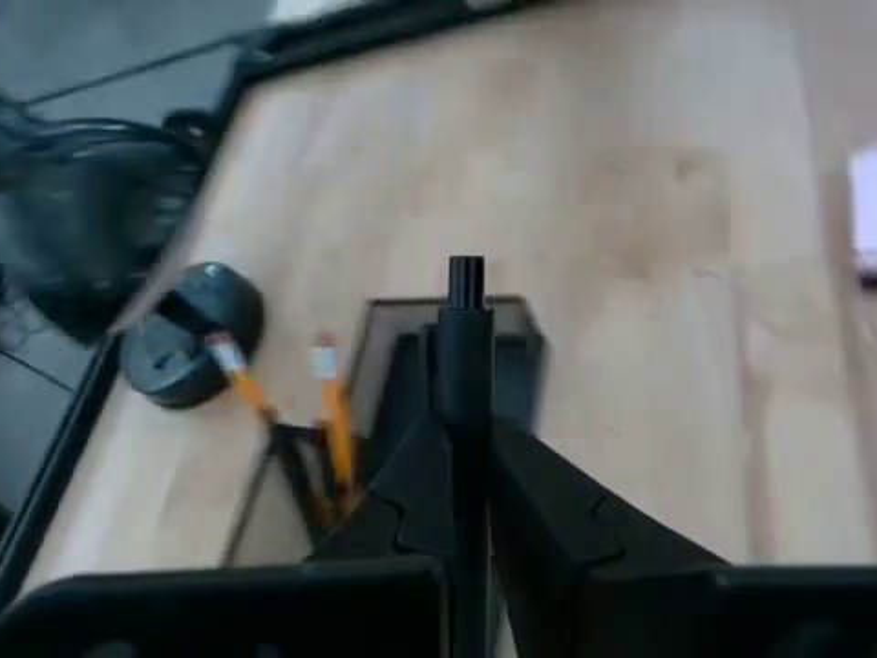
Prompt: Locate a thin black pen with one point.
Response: column 463, row 373

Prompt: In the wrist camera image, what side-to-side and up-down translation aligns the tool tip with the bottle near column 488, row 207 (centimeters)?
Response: I can't see the bottle here.

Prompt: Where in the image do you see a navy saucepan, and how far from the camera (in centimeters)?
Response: I don't see any navy saucepan in this image.

